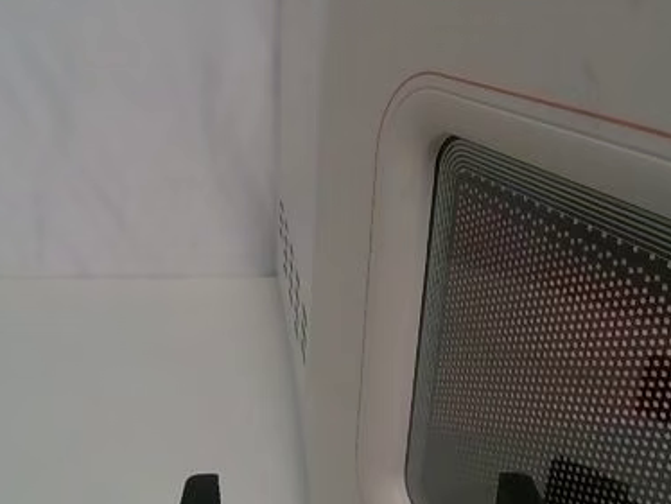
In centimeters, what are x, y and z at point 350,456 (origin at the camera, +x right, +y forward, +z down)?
(0.6, 27.0, 7.8)

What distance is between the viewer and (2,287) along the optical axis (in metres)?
0.532

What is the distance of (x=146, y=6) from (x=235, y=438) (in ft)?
0.973

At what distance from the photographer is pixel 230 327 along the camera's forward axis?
1.642 feet

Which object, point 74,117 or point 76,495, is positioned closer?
point 76,495

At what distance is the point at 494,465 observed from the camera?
0.197 metres

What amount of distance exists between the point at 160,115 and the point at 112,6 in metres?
0.081

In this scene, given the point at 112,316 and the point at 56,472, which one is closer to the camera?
the point at 56,472

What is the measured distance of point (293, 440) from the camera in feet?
1.279

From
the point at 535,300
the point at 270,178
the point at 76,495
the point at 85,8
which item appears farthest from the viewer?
the point at 270,178

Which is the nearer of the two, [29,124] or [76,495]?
[76,495]

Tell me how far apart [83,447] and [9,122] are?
25.8cm

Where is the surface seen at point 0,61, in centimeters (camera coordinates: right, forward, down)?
(-23.3, 48.7, -13.2)

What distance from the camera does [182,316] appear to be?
509mm

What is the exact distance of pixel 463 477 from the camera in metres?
0.214

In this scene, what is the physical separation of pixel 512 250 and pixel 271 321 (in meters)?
0.349

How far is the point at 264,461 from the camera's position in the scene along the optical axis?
37.2cm

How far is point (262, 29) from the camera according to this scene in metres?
0.498

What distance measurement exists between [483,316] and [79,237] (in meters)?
0.427

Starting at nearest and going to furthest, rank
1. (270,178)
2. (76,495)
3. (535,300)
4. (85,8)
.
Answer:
(535,300), (76,495), (85,8), (270,178)

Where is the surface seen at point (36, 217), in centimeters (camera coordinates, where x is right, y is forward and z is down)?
(-22.8, 53.8, -2.6)

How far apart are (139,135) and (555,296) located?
415mm

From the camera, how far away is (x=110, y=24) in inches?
19.13
